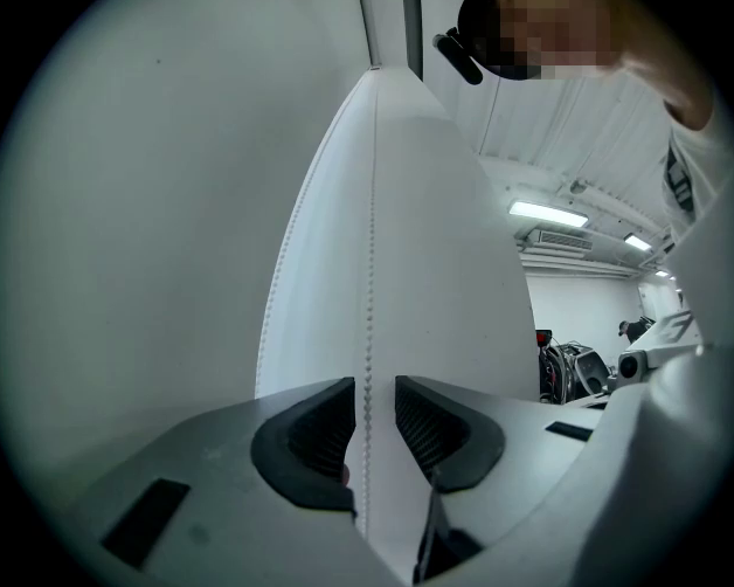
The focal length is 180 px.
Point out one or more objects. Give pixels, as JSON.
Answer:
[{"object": "chain", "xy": [372, 232]}]

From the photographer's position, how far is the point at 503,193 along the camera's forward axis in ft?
4.75

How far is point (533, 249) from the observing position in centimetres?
190.3

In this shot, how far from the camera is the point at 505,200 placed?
4.980ft

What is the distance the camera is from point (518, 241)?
80.70 inches

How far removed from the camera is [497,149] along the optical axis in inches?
41.07

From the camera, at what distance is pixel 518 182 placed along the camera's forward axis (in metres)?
1.20
